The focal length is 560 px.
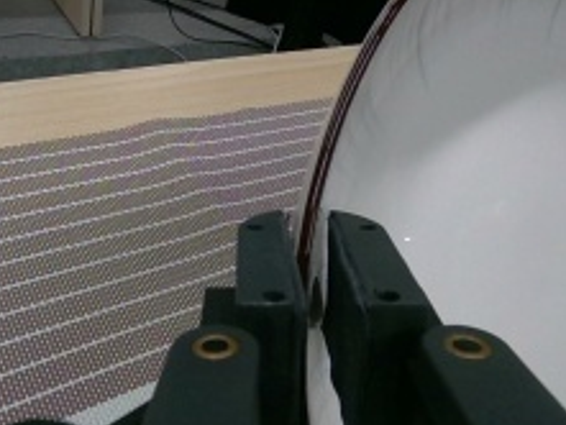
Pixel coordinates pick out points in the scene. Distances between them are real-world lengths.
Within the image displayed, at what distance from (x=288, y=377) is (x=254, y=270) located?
18mm

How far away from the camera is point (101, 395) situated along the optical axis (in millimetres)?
205

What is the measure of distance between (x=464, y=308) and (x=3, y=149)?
0.780 ft

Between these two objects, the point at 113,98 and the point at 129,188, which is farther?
the point at 113,98

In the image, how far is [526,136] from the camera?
16.2 centimetres

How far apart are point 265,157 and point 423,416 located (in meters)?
0.275

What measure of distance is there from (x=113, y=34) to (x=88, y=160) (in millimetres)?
1517

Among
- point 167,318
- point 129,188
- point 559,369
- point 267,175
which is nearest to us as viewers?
point 559,369

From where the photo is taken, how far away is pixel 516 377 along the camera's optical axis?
2.54 inches

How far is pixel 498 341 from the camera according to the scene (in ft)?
0.235

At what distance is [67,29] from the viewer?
161.7 cm

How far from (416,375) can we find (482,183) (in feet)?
0.338

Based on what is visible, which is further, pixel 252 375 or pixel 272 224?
pixel 272 224

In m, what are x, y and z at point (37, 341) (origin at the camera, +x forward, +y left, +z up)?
(0.212, 0.096, -0.051)

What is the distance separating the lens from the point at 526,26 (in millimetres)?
144

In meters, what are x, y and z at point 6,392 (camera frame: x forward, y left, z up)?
(0.195, 0.100, -0.065)

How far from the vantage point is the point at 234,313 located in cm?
8.0

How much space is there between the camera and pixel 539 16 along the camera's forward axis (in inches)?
5.67

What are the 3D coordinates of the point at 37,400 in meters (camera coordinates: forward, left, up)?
(0.197, 0.089, -0.068)

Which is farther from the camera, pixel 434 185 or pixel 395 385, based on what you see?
pixel 434 185

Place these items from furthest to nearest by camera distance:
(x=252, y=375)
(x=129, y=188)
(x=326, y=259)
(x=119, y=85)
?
(x=119, y=85)
(x=129, y=188)
(x=326, y=259)
(x=252, y=375)

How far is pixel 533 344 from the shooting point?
17.3cm

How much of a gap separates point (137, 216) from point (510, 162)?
0.588 ft
